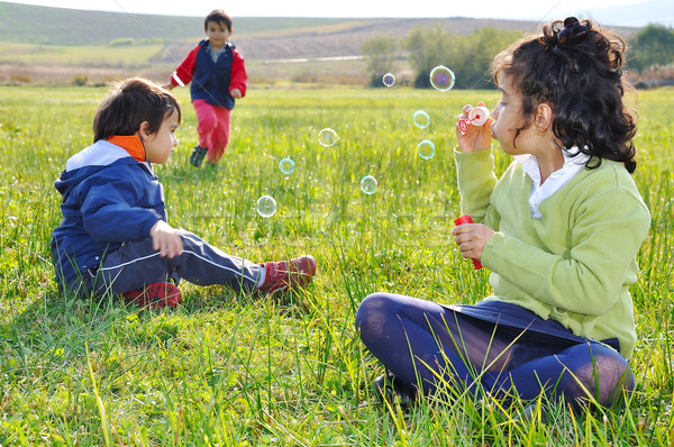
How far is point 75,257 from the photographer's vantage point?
301 cm

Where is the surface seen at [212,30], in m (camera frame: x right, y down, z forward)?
(-1.26, -1.96, 6.98)

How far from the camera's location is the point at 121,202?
9.62ft

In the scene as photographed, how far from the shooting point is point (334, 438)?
1902mm

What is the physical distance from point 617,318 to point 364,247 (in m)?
1.51

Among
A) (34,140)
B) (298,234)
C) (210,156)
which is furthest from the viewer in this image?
(34,140)

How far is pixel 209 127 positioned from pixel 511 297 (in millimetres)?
5011

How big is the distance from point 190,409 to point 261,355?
1.50ft

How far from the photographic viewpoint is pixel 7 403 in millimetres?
2021

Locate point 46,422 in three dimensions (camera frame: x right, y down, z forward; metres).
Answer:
(-0.81, 0.56, 1.91)

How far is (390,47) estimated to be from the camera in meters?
11.0

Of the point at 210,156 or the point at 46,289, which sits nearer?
the point at 46,289

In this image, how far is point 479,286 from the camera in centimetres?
287

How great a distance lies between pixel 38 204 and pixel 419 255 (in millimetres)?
2161

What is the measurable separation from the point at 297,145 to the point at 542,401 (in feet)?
19.1

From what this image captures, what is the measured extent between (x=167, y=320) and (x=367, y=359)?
80 cm

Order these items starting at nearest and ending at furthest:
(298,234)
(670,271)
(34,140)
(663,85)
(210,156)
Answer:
1. (670,271)
2. (298,234)
3. (210,156)
4. (34,140)
5. (663,85)

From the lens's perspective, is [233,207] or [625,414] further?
[233,207]

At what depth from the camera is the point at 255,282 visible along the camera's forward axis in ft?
10.2

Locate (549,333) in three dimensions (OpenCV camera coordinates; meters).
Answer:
(0.65, 0.33, 2.08)

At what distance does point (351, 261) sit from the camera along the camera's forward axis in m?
3.35

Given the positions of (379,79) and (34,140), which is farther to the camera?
(34,140)

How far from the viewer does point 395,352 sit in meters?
2.13
